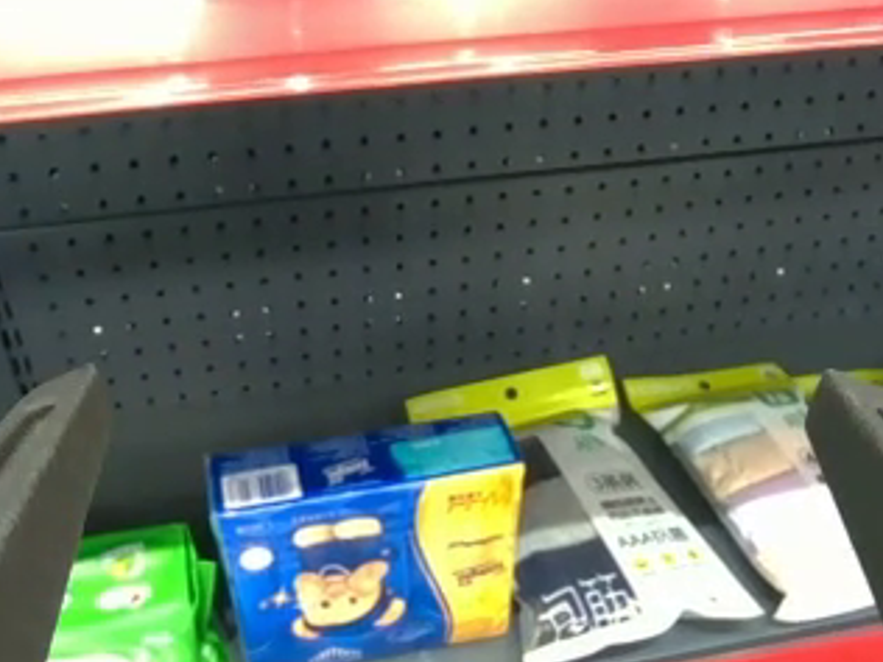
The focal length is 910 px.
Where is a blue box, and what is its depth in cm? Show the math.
Position in the image: (370, 520)
Edge pixels: (228, 568), (515, 522)
Size in pixels = √((515 - 228)² + (568 - 522)²) = 291 px
Real size ≈ 15.4 cm
Distance from the camera = focal length · real size / size in pixels = 910 · 15.4 / 291 = 48.2 cm
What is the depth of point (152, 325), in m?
0.617
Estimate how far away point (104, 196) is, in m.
0.553
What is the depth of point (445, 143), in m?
0.575
